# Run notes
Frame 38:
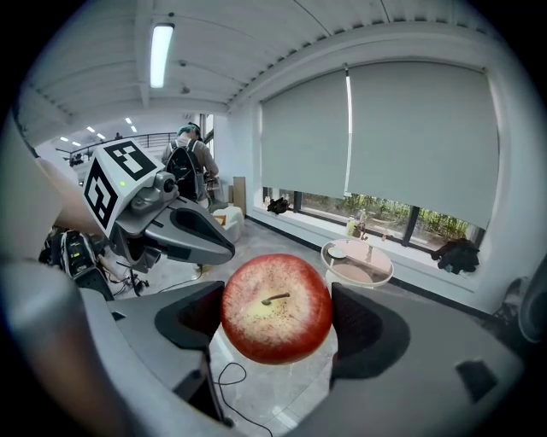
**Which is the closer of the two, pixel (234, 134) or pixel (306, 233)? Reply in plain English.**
Closer: pixel (306, 233)

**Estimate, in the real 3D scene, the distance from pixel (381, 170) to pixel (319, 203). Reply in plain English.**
About 1.16 meters, straight-line.

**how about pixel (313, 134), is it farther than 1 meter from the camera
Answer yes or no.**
yes

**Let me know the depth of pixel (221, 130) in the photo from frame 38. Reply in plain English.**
Around 3.60 meters.

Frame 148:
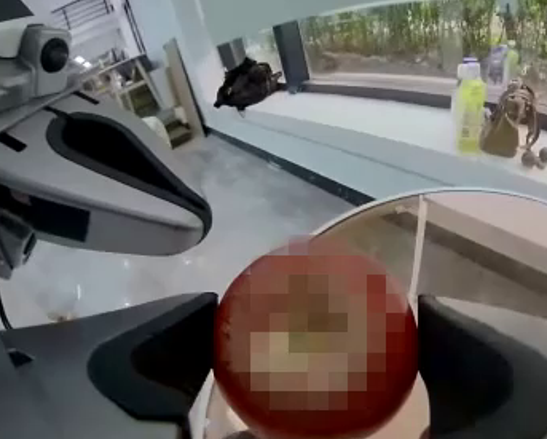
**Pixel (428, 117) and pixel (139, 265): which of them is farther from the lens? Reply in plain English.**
Pixel (139, 265) is the more distant one.

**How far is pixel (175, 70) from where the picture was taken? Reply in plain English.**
Pixel (175, 70) sits about 2.34 meters away.

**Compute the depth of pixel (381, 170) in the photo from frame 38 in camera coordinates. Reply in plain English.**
Its depth is about 1.25 meters.

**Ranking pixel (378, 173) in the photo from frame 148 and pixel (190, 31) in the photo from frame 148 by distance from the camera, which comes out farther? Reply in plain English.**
Pixel (190, 31) in the photo from frame 148.

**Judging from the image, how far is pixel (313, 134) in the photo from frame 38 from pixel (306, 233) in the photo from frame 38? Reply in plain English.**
About 1.60 meters.

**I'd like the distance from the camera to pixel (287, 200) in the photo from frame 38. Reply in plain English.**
Estimated at 2.82 meters.

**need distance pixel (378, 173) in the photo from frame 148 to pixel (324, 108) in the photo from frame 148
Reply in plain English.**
About 0.45 meters apart.

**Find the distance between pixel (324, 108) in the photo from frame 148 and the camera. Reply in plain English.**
Its depth is about 1.05 meters.

